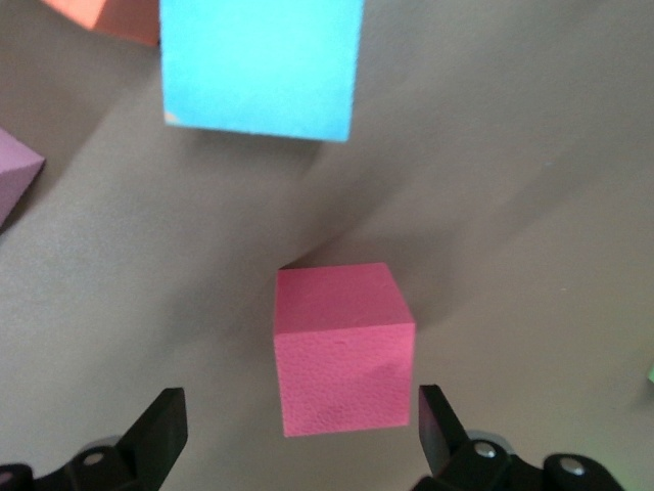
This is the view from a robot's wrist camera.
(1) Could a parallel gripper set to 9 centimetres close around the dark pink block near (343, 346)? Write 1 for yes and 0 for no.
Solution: 1
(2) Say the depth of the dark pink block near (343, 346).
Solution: 16.9 centimetres.
